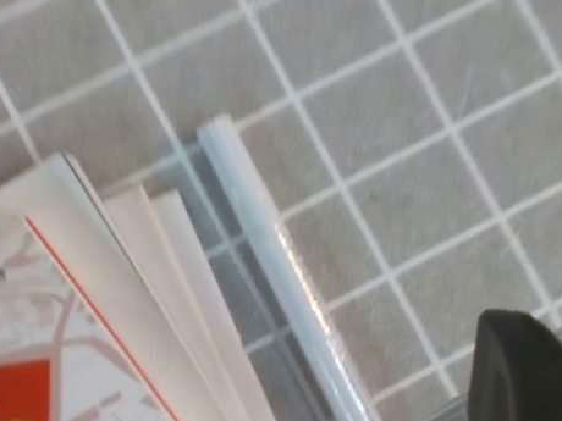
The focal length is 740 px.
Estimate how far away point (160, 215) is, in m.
0.27
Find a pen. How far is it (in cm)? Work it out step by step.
Location: (297, 292)
Edges: (283, 309), (317, 292)
Span in pixels = √((317 - 283)² + (309 - 292)²) = 38 px
True span ≈ 1.4 cm
Distance = focal length · true span / span in pixels = 740 · 1.4 / 38 = 27.3 cm
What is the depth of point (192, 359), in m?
0.26
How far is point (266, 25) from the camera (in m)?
0.28
